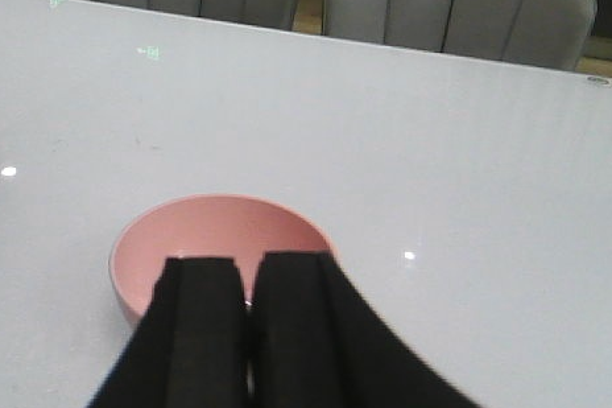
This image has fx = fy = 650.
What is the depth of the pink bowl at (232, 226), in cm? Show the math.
Actual size ≈ 13.2 cm
Edges: (110, 271), (314, 226)
Apparent size = √((314 - 110)² + (271 - 226)²) = 209 px
Depth = focal length × actual size / apparent size = 650 × 13.2 / 209 = 41.1 cm
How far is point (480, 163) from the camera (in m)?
0.63
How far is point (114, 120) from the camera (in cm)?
66.3
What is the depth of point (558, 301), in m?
0.46
